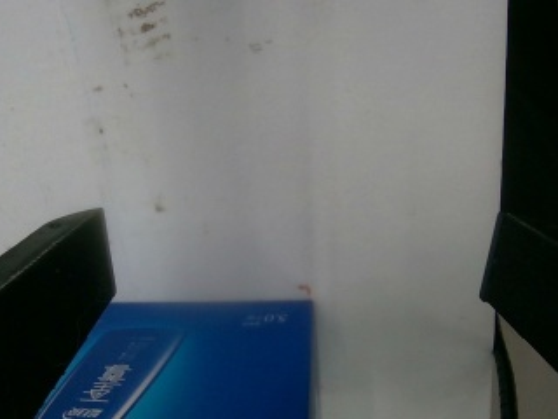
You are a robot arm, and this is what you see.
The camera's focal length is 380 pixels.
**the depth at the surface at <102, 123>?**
Estimated at 290 mm.

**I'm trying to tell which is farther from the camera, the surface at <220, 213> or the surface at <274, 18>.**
The surface at <220, 213>, by depth.

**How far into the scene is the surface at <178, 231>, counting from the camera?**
About 309 mm from the camera.

